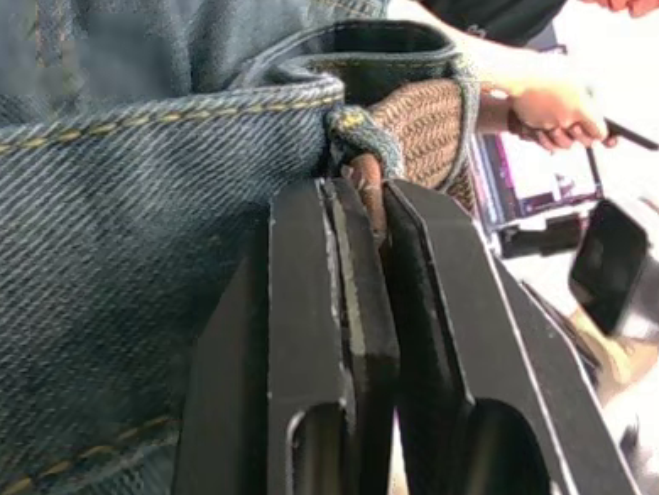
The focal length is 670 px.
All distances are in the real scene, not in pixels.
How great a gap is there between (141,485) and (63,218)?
3.6cm

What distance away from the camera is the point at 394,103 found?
12.0cm

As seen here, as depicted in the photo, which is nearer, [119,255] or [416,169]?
[119,255]

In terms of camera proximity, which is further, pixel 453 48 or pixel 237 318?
pixel 453 48

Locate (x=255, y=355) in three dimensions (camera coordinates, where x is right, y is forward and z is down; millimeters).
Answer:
(-7, 66, 10)

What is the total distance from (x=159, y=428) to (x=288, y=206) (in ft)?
0.12

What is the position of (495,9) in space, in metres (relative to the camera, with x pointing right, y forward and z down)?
(0.228, 0.898, -0.326)

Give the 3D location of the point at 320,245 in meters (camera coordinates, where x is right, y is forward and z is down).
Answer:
(-0.001, 0.074, 0.000)

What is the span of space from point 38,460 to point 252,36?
8.8 cm

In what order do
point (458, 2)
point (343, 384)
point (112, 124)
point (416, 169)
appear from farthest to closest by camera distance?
point (458, 2), point (416, 169), point (112, 124), point (343, 384)

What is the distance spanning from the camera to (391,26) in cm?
14.7

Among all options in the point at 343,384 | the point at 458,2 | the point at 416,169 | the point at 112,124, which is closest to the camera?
the point at 343,384

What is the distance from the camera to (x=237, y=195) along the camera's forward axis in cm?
9.7

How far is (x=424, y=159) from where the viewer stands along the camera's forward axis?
127 millimetres

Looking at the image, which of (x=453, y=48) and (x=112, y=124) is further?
(x=453, y=48)

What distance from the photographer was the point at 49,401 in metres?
0.08

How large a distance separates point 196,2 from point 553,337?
8.8 centimetres

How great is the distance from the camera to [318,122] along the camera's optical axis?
10.4 centimetres

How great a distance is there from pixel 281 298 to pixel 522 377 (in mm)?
24

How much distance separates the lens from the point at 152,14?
109mm

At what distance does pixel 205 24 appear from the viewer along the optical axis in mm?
121

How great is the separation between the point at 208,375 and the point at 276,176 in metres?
0.04

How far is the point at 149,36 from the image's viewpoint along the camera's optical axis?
11.1cm
